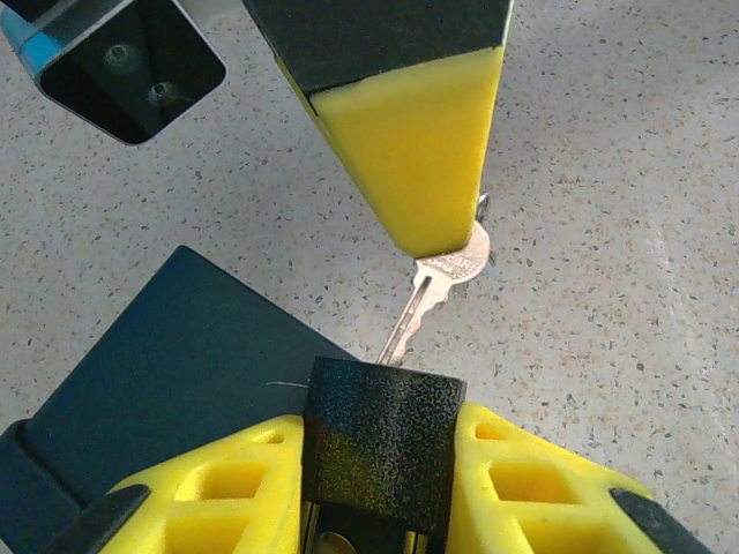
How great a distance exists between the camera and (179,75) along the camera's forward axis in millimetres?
136

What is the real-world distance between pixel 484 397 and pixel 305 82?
17.6 centimetres

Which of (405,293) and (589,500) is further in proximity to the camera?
(405,293)

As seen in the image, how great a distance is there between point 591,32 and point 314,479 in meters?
0.319

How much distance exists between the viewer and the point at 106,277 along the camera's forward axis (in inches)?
10.63

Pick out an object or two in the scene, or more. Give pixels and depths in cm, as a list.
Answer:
- silver key [434, 290]: 9.6 cm
- blue tin [173, 369]: 10.7 cm
- black padlock [381, 397]: 8.6 cm

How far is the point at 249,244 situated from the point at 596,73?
235 mm

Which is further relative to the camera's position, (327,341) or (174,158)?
(174,158)

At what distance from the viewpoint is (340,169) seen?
27.4cm

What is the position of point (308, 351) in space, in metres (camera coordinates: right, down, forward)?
(-0.014, 0.018, 0.107)

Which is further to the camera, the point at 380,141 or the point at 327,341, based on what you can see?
the point at 327,341

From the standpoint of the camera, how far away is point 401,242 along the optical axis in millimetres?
95

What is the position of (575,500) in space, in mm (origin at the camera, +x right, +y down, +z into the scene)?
(28, 31, 61)

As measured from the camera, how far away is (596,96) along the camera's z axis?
26.7 cm

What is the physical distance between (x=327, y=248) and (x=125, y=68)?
5.75 inches

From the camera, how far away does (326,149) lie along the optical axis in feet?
0.921

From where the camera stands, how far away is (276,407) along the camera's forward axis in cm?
10.3

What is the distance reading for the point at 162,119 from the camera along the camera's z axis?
0.476 ft
